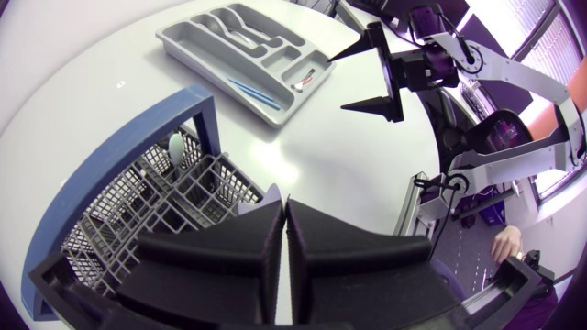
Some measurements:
Q: For pixel (336,39) and pixel (310,178), which is farther from the camera?
A: pixel (336,39)
Q: For pixel (359,123) and pixel (279,118), which is farther from the camera?
A: pixel (359,123)
Q: For pixel (378,33) and pixel (416,161), which is farther from the camera?
A: pixel (416,161)
Q: Less than 950 mm between the lens and pixel (170,62)? Yes or no?
A: yes
Q: How far are pixel (359,123) and pixel (378,33) from each other in millimetres? Digits only.
A: 238
